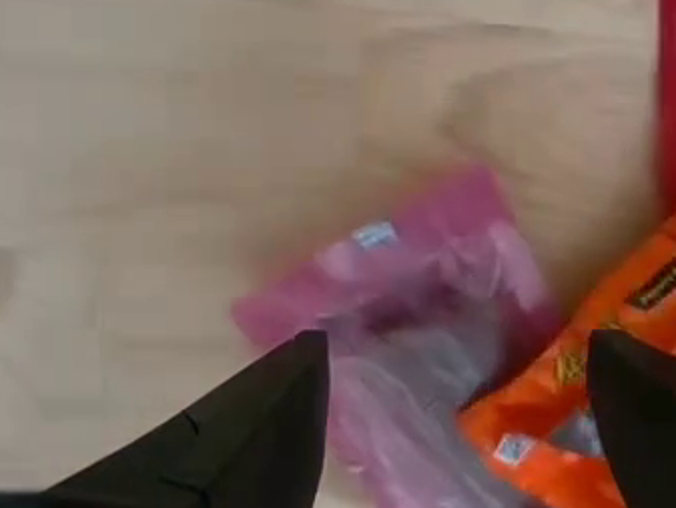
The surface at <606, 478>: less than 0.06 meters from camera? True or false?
False.

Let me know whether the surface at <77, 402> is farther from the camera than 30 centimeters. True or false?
False.

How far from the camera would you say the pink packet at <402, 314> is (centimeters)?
Roughly 13.2 centimeters.

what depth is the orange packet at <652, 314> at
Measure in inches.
Roughly 4.7 inches.

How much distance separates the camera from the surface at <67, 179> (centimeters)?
Roughly 12.4 centimeters.

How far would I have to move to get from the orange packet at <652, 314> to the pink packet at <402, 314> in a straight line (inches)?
Roughly 1.9 inches.

